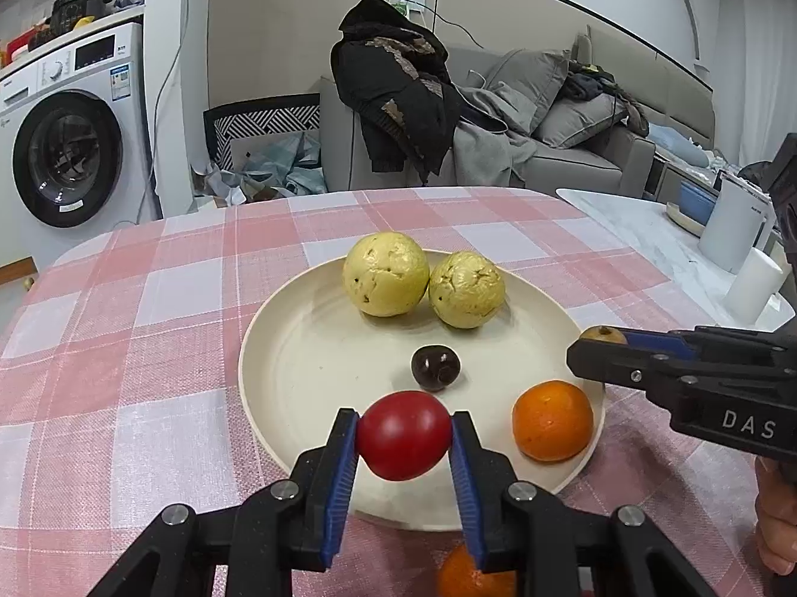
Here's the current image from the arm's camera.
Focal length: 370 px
For the tomato at pixel (405, 431), is its width over 6 cm?
[A] Yes
[B] No
[B] No
Between the orange at pixel (554, 413) and the tomato at pixel (405, 431), which is nearer the lens?
[A] the tomato
[B] the orange
[A] the tomato
In the real world, how wide is the dark cherry at pixel (435, 364)?
2.5 cm
What depth would a depth sensor at the camera report for the dark cherry at pixel (435, 364)?
[A] 12.8 cm
[B] 18.5 cm
[B] 18.5 cm
